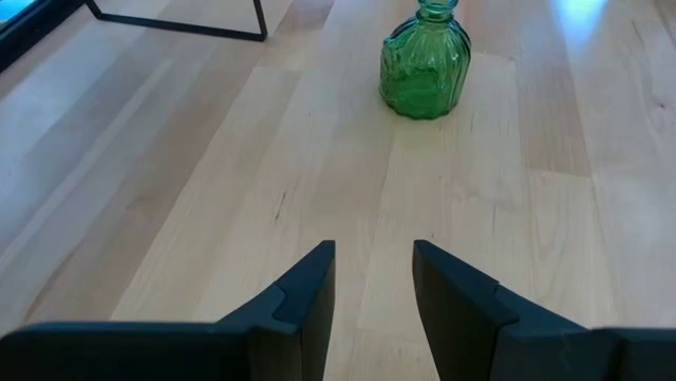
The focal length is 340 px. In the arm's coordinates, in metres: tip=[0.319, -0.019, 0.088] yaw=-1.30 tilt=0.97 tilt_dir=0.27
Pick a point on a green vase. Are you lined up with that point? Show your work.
Green vase: at (426, 54)
Going straight down, the gripper lands at: (362, 330)
Gap right in the image ≈ 0.049 m
Gap up in the image ≈ 0.170 m
Image right, in the arm's axes = (cos(yaw), sin(yaw)) = (cos(-1.30), sin(-1.30)) = (0.267, -0.964)
Image up, in the arm's axes = (-sin(yaw), cos(yaw)) = (0.964, 0.267)
Move = gap right × image right + gap up × image up = 0.049 × (0.267, -0.964) + 0.170 × (0.964, 0.267) = (0.177, -0.002) m
New position = tip + move = (0.319, -0.019) + (0.177, -0.002) = (0.496, -0.021) m
Length of the move = √(0.177² + (-0.002)²) = 0.177 m
Lined up (within 0.02 m)? 0.177 ≥ 0.02, so no
